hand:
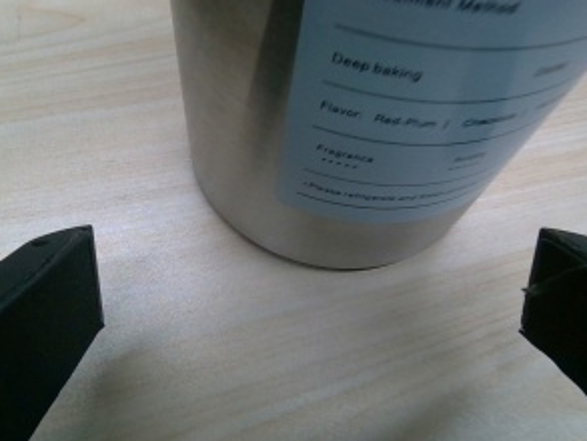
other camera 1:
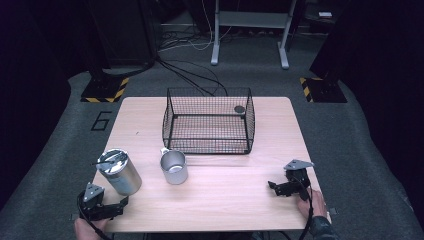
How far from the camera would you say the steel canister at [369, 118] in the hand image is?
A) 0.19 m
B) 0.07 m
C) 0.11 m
B) 0.07 m
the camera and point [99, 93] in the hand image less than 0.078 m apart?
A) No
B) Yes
A) No
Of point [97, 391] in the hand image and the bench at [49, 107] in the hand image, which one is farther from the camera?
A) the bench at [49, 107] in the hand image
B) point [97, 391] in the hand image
A) the bench at [49, 107] in the hand image
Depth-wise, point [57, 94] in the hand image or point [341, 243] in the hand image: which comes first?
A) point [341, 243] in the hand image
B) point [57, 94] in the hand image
A) point [341, 243] in the hand image
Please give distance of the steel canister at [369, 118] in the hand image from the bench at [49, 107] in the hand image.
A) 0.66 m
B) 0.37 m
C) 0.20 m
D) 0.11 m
D) 0.11 m
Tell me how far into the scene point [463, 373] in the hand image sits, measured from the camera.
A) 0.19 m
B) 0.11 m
B) 0.11 m
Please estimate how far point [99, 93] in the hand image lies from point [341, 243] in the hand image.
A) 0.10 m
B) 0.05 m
A) 0.10 m
